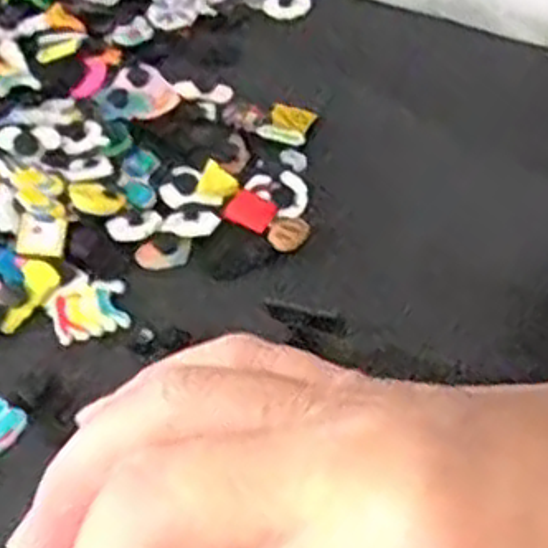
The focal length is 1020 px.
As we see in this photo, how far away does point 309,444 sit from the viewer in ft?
0.597

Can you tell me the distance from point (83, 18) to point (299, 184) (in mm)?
191

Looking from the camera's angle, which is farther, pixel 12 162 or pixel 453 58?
pixel 453 58

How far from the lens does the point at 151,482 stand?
18.7 centimetres

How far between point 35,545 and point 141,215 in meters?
0.288

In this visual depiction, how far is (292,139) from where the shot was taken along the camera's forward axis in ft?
1.701

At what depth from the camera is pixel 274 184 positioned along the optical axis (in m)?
0.495

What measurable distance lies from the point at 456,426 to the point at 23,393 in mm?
271

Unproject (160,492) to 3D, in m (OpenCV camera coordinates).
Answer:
(-0.020, 0.040, 0.187)

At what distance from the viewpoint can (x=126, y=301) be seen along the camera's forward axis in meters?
0.452

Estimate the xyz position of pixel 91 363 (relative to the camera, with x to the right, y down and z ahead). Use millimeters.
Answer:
(-74, 37, 428)

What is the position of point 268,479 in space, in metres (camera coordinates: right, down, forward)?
(-0.001, 0.037, 0.181)

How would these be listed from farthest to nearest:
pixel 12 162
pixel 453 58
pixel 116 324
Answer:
pixel 453 58 → pixel 12 162 → pixel 116 324

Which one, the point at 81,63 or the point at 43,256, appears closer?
the point at 43,256

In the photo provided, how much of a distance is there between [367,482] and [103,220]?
0.328 m

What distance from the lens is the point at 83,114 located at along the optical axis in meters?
0.550

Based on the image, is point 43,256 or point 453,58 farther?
point 453,58

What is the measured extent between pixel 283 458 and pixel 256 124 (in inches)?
14.29

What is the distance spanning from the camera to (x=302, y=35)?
597 millimetres

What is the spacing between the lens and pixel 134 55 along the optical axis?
58.9cm

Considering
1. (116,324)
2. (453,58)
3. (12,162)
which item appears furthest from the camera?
(453,58)

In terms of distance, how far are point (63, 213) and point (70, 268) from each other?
0.108 feet

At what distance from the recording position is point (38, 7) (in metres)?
0.605
